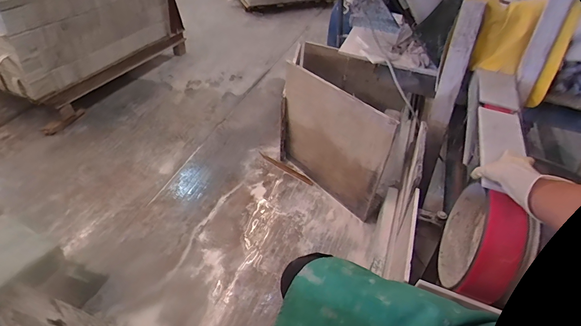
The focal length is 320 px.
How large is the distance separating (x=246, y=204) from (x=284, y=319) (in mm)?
989

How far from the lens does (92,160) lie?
65.17 inches

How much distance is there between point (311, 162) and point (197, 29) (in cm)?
149.6

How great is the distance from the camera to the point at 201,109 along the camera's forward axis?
198.9 cm

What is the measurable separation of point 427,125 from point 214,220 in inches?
39.32

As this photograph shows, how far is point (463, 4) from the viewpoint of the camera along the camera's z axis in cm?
92.8

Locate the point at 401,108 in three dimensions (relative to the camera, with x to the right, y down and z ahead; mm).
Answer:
(670, -332, 1959)

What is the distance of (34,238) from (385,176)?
1458mm

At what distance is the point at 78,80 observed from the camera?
173.7cm

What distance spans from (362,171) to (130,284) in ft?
3.399

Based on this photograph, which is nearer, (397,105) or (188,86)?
(397,105)

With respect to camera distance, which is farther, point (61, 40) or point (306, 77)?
point (61, 40)

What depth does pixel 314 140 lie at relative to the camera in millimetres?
1469

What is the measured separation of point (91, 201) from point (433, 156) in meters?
1.537

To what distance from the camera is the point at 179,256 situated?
1.411m

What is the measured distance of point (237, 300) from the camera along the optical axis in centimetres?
126.7

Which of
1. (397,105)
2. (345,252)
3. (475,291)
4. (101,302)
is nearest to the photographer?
(475,291)

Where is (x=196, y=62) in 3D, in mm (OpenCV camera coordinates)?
(-660, -710, 2278)

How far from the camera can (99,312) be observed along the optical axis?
46.58 inches

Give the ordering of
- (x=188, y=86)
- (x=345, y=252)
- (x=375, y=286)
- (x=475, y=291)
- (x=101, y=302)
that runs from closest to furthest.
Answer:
(x=375, y=286) < (x=475, y=291) < (x=101, y=302) < (x=345, y=252) < (x=188, y=86)

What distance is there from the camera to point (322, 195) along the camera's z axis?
1.610 m

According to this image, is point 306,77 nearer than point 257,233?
Yes

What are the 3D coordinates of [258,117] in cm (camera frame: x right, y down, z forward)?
(-19.9, -28.6, 201.9)
